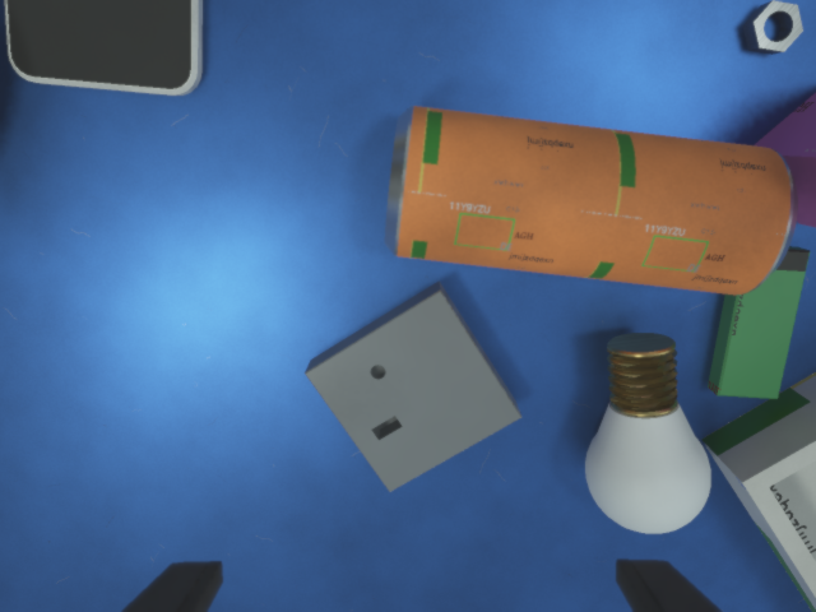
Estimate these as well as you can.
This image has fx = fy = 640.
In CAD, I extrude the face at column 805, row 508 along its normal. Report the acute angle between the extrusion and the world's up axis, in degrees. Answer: 0
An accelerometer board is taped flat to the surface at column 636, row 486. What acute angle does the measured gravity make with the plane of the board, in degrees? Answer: 59
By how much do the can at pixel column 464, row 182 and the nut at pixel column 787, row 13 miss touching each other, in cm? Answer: 3.8
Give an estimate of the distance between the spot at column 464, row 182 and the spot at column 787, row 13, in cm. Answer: 13.9
